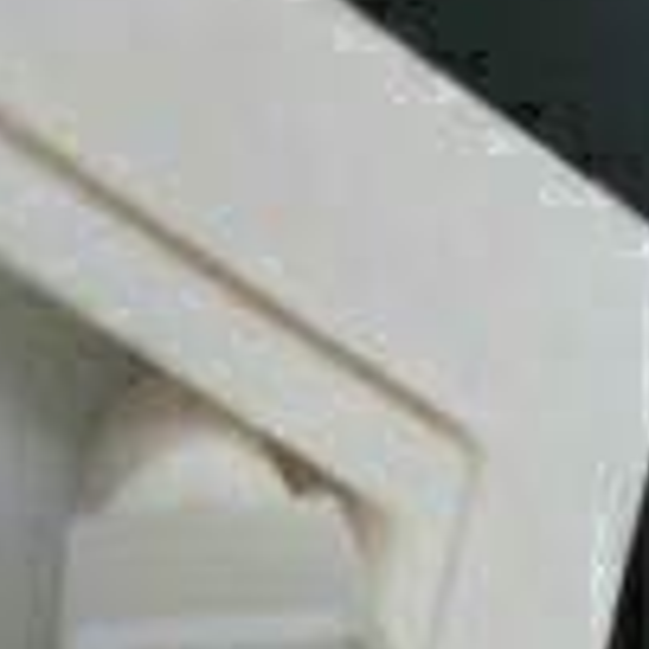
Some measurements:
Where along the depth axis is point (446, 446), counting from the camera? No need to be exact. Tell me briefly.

It's about 5 inches away.

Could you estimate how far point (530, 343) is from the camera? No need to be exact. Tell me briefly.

Point (530, 343) sits about 5 inches away.

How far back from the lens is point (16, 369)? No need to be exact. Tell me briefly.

5 inches from the camera.

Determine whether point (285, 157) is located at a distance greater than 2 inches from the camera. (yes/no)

yes

